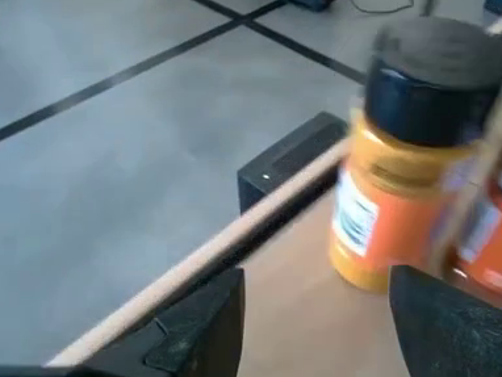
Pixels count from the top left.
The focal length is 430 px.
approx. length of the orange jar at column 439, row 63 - 0.11 metres.
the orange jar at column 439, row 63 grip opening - 0.04 metres.
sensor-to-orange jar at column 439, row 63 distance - 0.12 metres.
